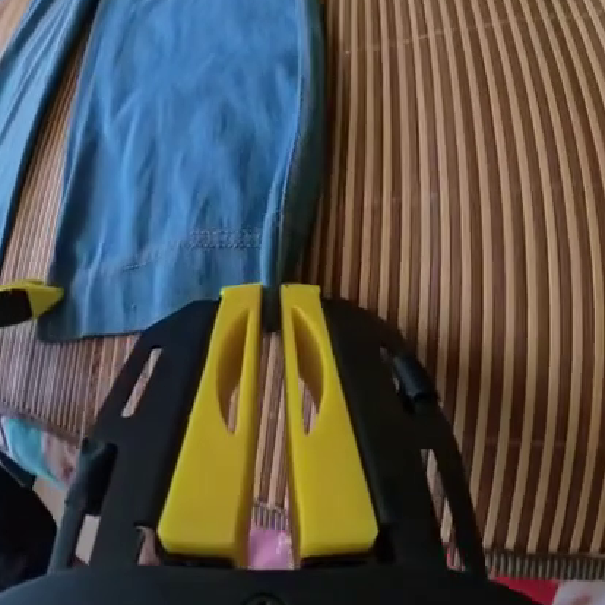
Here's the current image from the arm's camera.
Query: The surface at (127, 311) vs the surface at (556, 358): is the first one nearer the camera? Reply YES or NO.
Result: NO.
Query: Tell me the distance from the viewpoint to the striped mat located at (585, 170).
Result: 4.8 inches.
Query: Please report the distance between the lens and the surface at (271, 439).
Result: 6.3 inches.
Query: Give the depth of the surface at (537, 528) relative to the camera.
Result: 4.3 inches.
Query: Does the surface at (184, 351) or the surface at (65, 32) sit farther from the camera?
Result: The surface at (65, 32).
